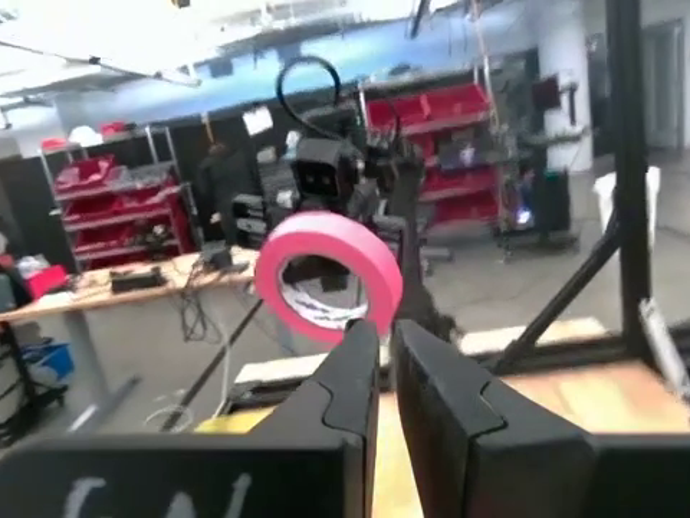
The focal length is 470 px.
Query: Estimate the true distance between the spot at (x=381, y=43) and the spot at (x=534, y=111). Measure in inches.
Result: Looks like 54.7 in.
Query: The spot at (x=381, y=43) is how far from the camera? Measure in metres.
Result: It's 3.970 m away.
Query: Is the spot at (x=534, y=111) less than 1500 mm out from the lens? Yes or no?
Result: no
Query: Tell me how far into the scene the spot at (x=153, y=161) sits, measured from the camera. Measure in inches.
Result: 169.5 in, roughly.
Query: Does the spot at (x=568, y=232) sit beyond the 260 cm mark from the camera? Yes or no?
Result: yes
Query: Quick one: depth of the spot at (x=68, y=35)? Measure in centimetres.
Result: About 361.5 cm from the camera.
